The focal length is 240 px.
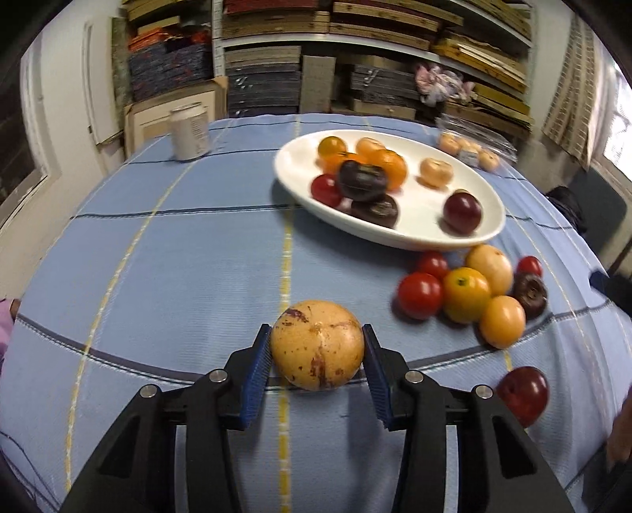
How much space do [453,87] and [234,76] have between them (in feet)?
3.830

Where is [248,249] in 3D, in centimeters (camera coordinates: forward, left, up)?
(18.9, 5.5, 1.5)

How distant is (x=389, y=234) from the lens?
154 millimetres

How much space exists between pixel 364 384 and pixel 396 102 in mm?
1391

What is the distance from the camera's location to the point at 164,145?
37.7 centimetres

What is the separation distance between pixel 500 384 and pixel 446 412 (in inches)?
3.36

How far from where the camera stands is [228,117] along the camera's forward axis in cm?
107.4

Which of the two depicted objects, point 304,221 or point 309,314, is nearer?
point 309,314

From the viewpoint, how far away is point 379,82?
38.22 inches

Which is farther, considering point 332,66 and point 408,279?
point 332,66

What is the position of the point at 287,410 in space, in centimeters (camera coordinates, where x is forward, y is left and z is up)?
(11.2, 1.6, -7.5)

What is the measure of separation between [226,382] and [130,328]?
11.9cm

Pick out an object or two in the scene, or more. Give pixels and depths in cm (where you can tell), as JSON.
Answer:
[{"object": "tan speckled round fruit", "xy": [317, 355], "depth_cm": 9.3}, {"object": "dark red plum", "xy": [523, 391]}, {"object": "white oval plate", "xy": [399, 239], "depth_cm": 15.6}, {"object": "white can", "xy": [190, 132], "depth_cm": 28.7}]

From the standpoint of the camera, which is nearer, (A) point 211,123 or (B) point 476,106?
(A) point 211,123

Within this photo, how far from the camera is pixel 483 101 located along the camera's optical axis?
2.858 ft

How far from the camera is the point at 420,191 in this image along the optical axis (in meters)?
0.255

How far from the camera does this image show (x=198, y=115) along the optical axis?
0.917ft

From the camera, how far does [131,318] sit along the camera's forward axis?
138 mm
